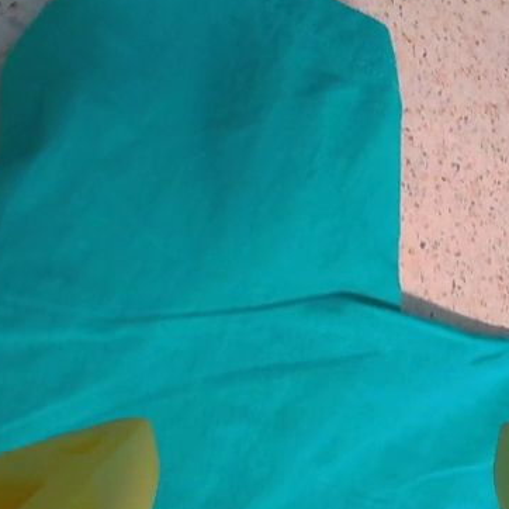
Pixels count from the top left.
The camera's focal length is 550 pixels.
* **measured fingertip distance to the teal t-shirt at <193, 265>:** 3.5 in
